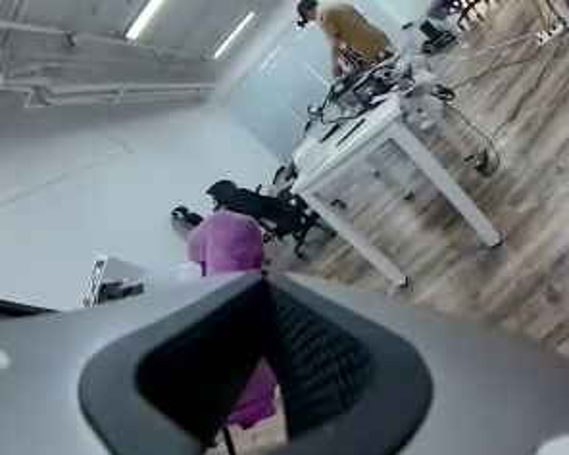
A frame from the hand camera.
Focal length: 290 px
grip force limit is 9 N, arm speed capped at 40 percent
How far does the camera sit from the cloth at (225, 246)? approximately 0.2 m
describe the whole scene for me A tilted view of an office-like room with a wood-look floor, pale walls and strip lights on the ceiling. A person in a mustard top leans over a white table cluttered with dark gear and cables, and there is a dark office chair nearby with something purple closer to the camera. A grey and black part of the robot or gripper fills the bottom of the frame.
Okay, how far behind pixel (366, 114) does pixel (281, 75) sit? approximately 3.8 m
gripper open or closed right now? can't tell from this view
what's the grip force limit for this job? The grip force limit is 9 N.
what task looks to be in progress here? no clear robot task, just an office view
